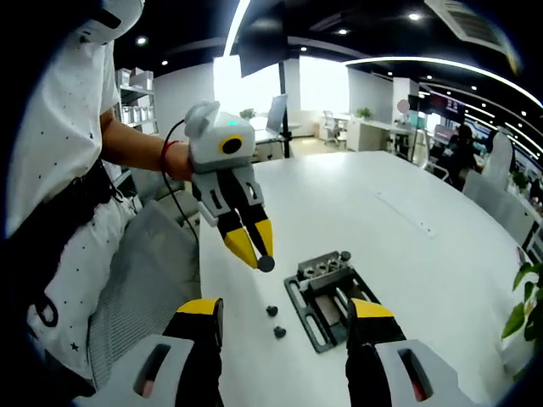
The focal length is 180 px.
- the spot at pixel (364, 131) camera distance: 283cm
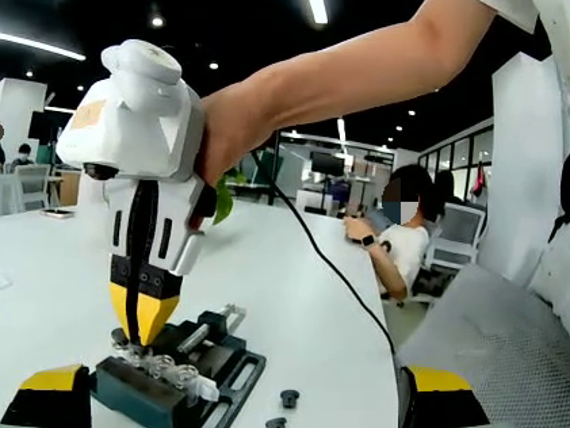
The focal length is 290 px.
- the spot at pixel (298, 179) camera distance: 518cm
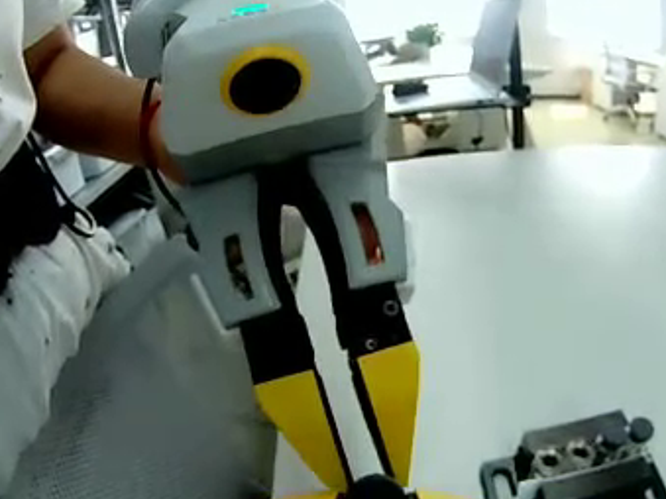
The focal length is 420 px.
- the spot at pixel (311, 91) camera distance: 13cm
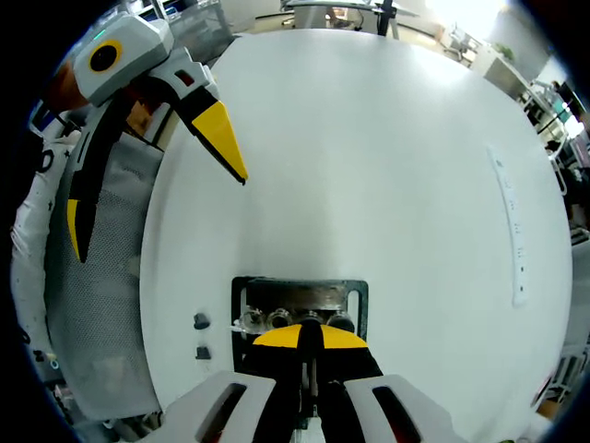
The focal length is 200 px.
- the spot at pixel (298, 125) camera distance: 23cm
